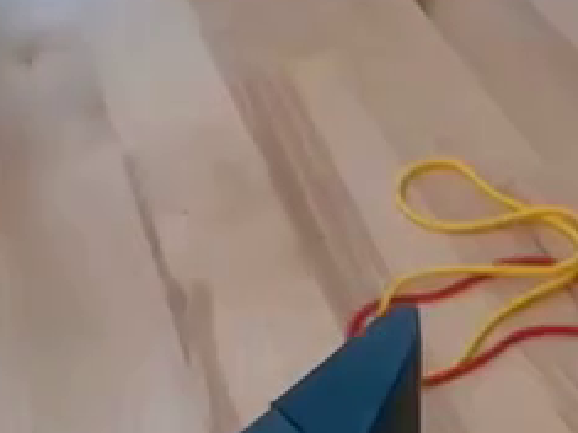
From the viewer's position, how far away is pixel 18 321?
274 millimetres

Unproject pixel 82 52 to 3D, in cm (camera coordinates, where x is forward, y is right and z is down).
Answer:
(36.4, -8.7, -7.0)

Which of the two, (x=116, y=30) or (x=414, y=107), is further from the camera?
(x=116, y=30)

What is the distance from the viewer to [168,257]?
282mm

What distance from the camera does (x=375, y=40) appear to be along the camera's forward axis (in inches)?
13.49

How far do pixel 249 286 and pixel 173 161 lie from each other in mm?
69

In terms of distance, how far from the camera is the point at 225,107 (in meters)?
0.327

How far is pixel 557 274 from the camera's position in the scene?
0.816ft

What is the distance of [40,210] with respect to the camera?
12.00 inches

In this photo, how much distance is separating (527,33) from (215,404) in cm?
20.3

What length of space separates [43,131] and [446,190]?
0.161 meters

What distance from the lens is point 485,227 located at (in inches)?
10.50

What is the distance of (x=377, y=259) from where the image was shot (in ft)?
0.873

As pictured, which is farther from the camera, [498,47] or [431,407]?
[498,47]

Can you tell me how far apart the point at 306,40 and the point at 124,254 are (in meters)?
0.126

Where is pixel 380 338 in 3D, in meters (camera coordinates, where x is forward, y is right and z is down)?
(0.093, 0.011, 0.014)

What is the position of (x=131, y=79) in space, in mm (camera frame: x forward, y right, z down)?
(347, -63, -57)

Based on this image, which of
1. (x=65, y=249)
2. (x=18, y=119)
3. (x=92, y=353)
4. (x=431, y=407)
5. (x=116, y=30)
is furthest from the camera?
(x=116, y=30)

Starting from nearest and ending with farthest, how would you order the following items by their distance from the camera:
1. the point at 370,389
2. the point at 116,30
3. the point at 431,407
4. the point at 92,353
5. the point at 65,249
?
the point at 370,389 → the point at 431,407 → the point at 92,353 → the point at 65,249 → the point at 116,30

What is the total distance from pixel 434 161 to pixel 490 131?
0.027 m

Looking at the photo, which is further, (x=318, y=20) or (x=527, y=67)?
(x=318, y=20)

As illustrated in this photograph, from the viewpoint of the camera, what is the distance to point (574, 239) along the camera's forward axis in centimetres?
25.6

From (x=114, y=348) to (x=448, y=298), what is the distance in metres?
0.106
